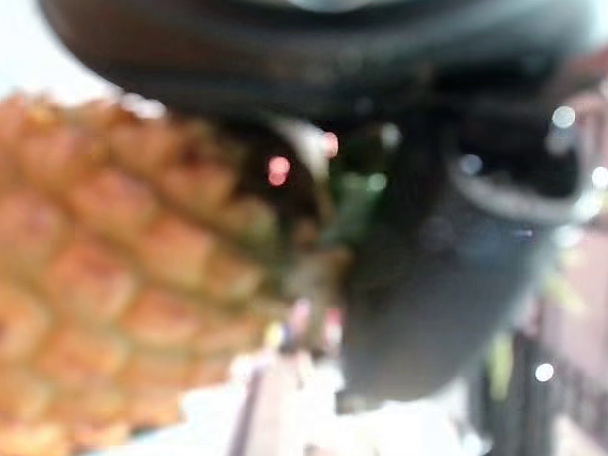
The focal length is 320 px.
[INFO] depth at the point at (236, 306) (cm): 8.4
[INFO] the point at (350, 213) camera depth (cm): 8.1
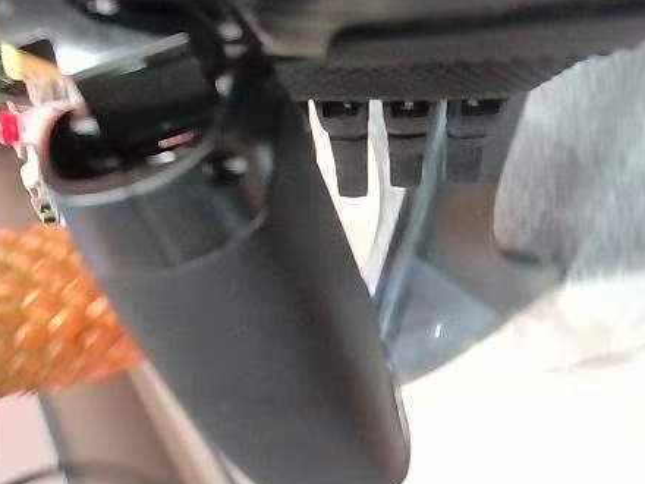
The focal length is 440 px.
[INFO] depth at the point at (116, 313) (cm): 6.5
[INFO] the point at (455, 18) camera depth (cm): 4.8
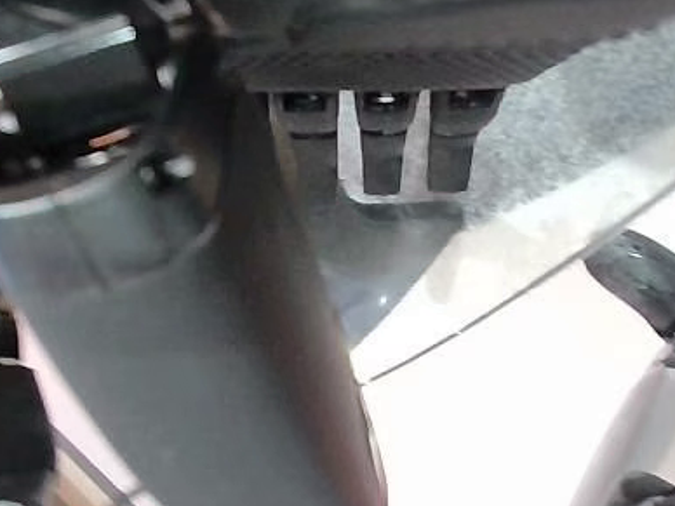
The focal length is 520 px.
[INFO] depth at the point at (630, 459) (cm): 31.6
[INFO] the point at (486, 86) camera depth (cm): 8.0
